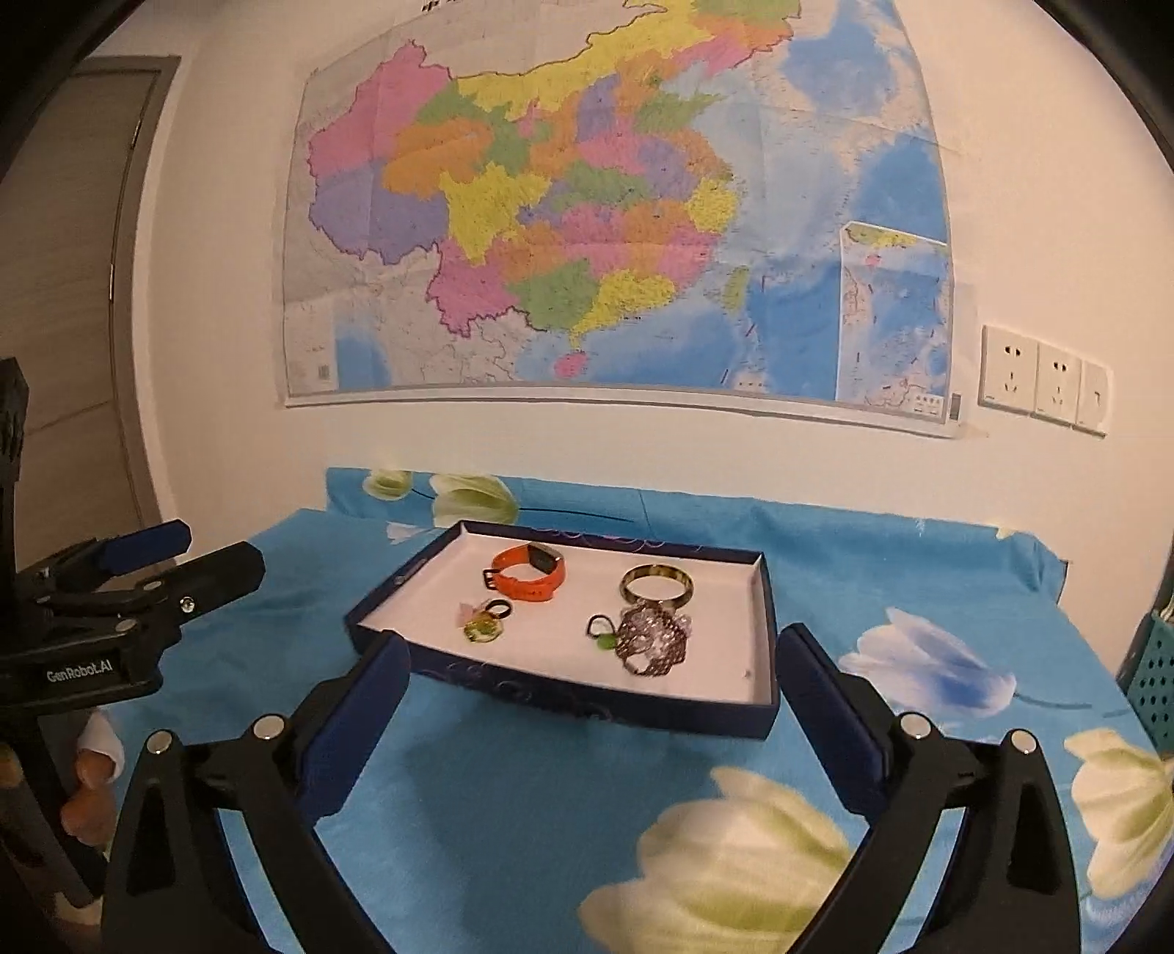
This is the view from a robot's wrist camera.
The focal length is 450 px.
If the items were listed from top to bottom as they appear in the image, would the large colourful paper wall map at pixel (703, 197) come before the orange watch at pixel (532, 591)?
yes
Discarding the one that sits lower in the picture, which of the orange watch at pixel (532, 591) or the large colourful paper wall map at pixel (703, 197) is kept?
the large colourful paper wall map
